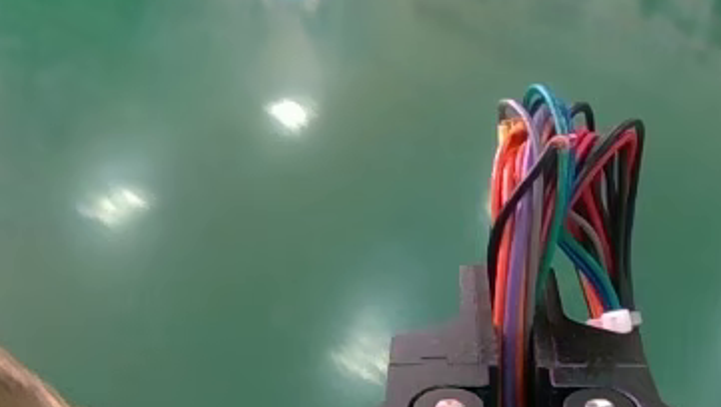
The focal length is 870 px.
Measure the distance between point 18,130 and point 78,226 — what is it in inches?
16.35

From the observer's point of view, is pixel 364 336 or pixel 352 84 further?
pixel 352 84

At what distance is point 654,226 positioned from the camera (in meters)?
2.193

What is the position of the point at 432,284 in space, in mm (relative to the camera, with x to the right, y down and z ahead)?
(164, 183, 1939)

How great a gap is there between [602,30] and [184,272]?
2.007 metres

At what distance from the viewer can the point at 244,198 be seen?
211.8 cm

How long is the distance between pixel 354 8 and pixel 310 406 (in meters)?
1.827

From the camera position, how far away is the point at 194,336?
1.723 metres

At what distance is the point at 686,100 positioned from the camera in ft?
9.229

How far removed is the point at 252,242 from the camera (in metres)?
1.989

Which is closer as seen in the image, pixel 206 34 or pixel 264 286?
pixel 264 286

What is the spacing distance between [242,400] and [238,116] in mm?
1016

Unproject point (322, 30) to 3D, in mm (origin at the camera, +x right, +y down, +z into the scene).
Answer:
(-115, -556, 2930)

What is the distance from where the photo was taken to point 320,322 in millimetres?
1798

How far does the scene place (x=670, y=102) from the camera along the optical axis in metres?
2.783

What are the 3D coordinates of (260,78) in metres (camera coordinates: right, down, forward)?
(-0.280, -0.355, 2.606)

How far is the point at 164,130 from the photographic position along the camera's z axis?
7.579 feet

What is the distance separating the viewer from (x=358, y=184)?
2.229 m

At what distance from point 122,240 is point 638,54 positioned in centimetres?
198.2

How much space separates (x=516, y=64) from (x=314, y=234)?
1.196 meters

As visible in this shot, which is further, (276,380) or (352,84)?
(352,84)
